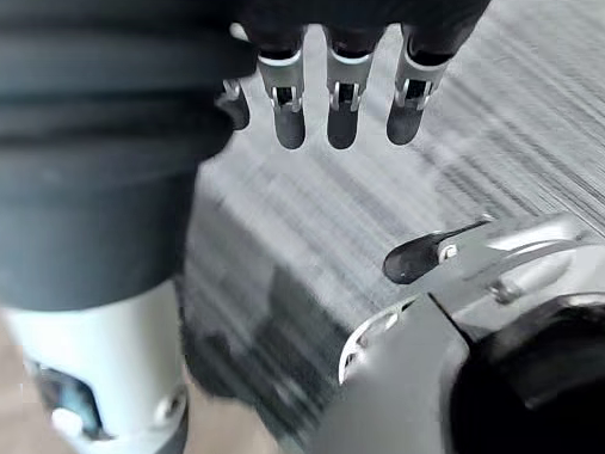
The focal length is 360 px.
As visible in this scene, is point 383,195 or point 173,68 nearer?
point 173,68

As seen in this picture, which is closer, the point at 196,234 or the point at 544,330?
the point at 544,330

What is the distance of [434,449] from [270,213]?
555 mm

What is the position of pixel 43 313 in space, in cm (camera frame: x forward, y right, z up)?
(5.8, -4.0, -1.3)

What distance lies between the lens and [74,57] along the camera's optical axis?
0.044 meters

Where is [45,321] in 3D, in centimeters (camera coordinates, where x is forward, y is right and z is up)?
(5.8, -4.0, -1.5)

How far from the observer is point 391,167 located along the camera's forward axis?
595mm

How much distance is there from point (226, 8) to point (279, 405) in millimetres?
666

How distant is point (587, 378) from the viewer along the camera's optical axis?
0.370 feet

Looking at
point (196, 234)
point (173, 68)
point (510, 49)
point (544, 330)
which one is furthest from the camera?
point (196, 234)

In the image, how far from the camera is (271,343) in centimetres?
63.3

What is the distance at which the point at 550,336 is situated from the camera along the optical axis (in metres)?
0.127

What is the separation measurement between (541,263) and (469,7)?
0.122m

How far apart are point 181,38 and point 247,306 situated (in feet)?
2.054

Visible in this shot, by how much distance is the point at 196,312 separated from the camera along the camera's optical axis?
670mm

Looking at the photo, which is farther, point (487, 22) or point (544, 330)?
point (487, 22)

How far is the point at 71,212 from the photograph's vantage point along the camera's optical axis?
5.1 cm

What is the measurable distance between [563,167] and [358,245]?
0.334 meters

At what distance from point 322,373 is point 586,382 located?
1.764 feet

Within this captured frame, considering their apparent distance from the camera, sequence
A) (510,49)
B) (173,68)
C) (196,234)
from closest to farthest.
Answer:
(173,68)
(510,49)
(196,234)

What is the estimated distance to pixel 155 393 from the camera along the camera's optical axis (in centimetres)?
7.0

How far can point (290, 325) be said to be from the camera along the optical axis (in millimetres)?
627

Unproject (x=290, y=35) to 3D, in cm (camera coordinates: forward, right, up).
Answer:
(10.7, -0.3, 5.7)
